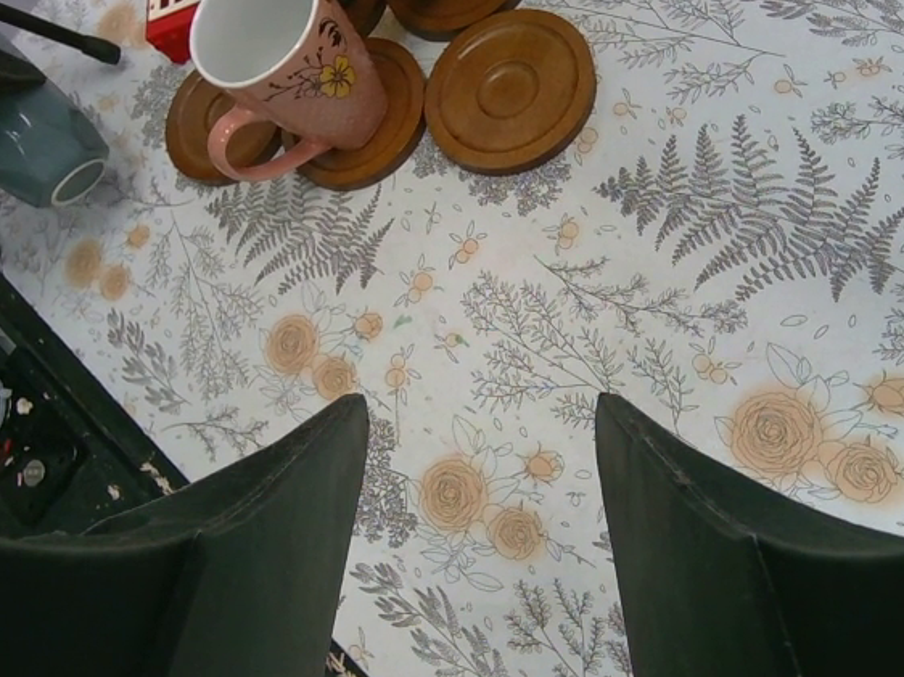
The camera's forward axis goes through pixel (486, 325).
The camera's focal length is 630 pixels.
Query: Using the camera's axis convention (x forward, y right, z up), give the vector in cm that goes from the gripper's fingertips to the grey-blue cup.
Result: [26.3, -29.4, 13.6]
